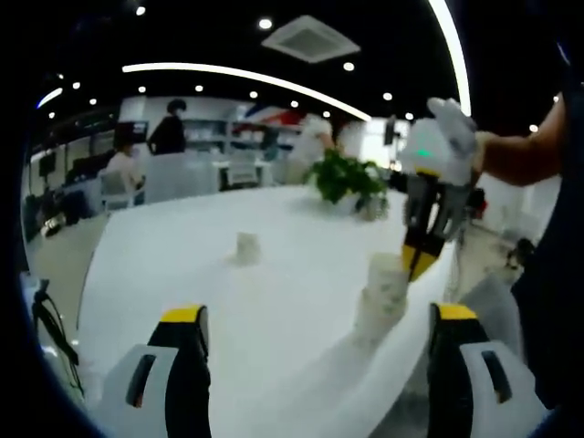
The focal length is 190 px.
In terms of depth, which comes first from the camera: the point at (338,113) or the point at (412,277)?
The point at (412,277)
Which is closer: the point at (383,111), the point at (425,170)?
The point at (425,170)
Between the point at (383,111) and the point at (183,283), what's the distance?
About 22.0 ft
